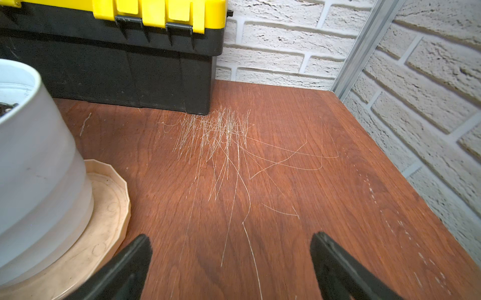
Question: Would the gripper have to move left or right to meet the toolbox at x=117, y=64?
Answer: left

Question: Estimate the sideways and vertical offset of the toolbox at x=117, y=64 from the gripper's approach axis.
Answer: left by 181 millimeters, then up by 78 millimeters

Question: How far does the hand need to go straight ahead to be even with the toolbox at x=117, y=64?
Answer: 224 millimeters

